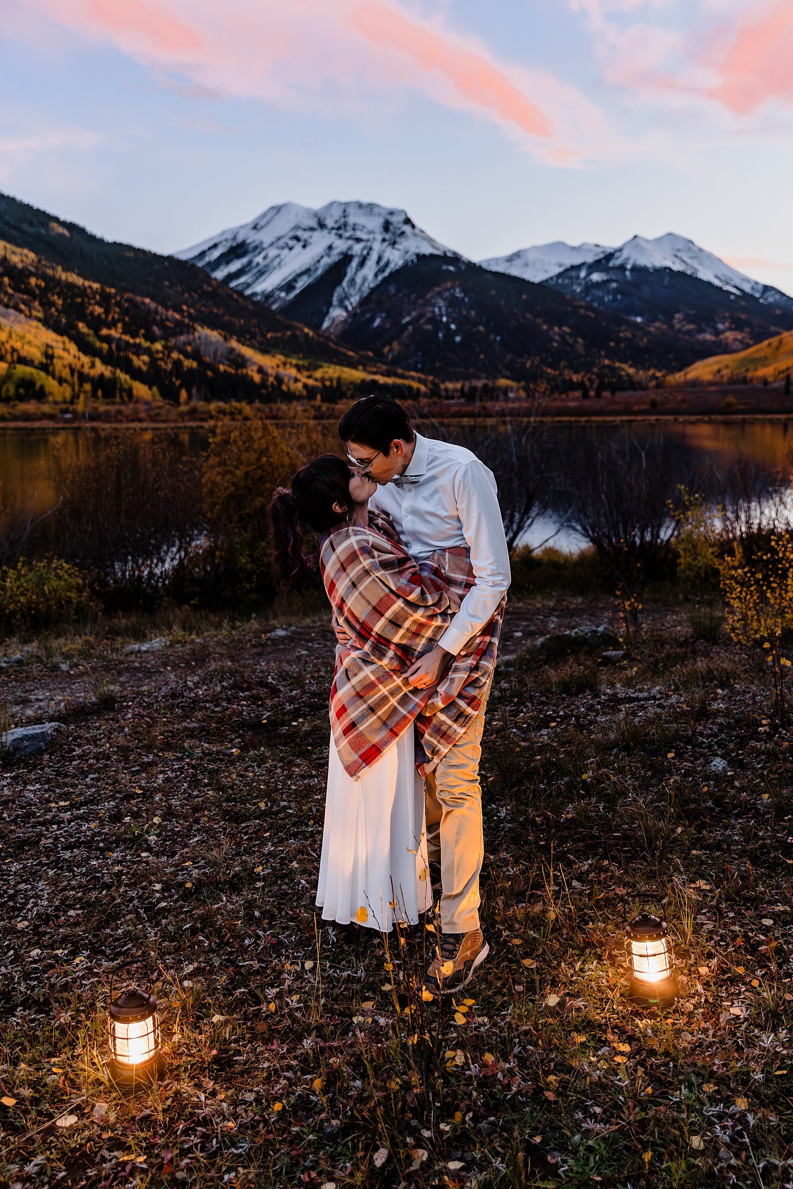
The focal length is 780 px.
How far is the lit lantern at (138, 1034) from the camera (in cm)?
278.1
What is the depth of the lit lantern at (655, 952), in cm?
302.7
